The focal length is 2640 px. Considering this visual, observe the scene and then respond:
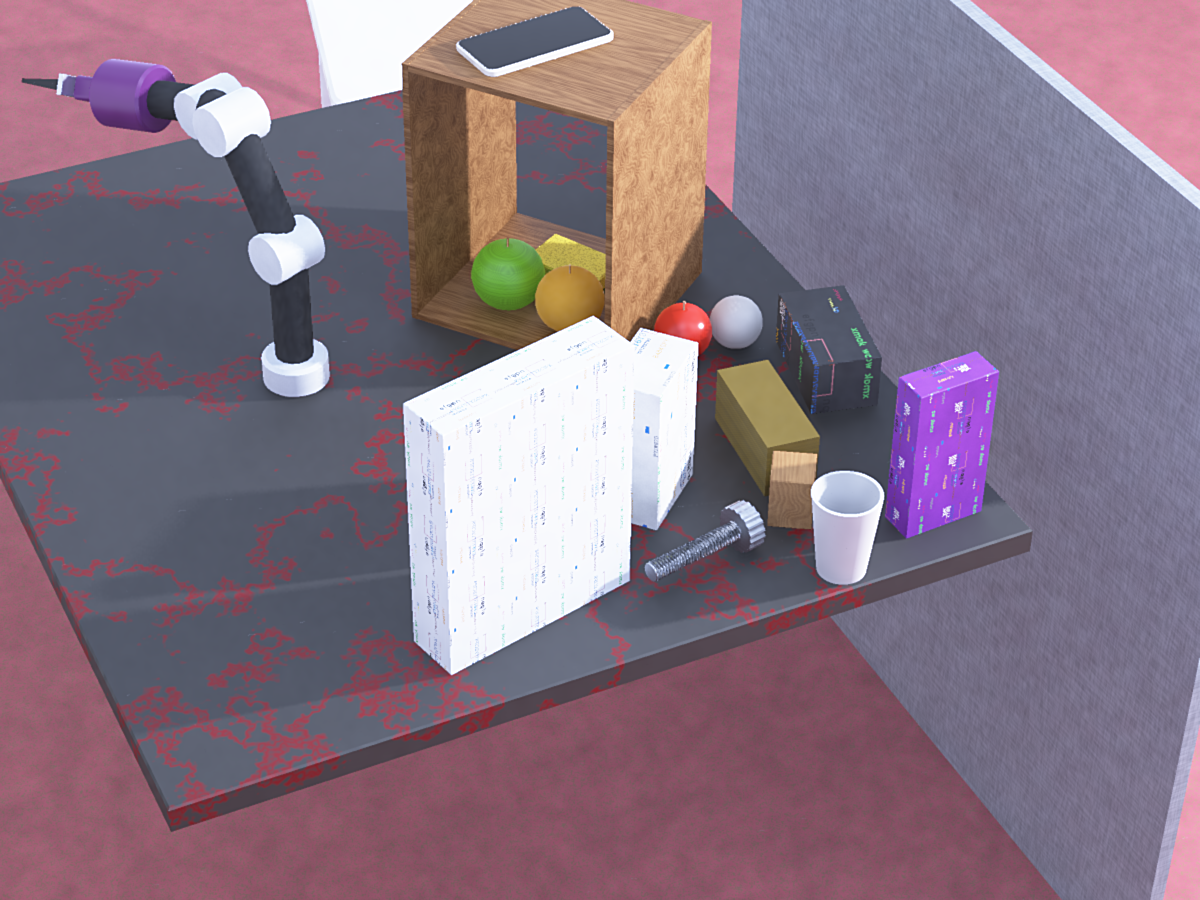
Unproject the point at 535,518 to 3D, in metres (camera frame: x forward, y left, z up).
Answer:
(2.389, 0.058, -0.062)

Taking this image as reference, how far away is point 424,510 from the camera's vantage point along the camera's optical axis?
2335mm

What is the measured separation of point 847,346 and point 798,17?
706 mm

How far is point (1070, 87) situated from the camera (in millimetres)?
2795

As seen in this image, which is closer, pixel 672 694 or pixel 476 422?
pixel 476 422

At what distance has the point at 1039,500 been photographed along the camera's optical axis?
10.029 feet

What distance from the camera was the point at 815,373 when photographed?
8.877 ft

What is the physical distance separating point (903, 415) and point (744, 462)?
21.5cm

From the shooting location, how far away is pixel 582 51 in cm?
269.4

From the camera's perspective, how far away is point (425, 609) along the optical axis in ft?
7.92

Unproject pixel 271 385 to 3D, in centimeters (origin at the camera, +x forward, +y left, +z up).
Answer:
(274.9, 34.2, 6.7)

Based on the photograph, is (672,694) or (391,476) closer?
(391,476)

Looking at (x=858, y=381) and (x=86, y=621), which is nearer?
(x=86, y=621)

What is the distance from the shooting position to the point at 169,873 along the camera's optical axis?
3290 mm

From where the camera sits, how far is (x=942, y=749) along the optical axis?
11.367ft

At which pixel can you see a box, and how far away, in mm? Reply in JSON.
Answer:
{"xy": [519, 492], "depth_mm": 2355}

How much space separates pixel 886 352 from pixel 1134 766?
0.62 meters

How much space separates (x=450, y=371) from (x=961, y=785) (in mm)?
1030
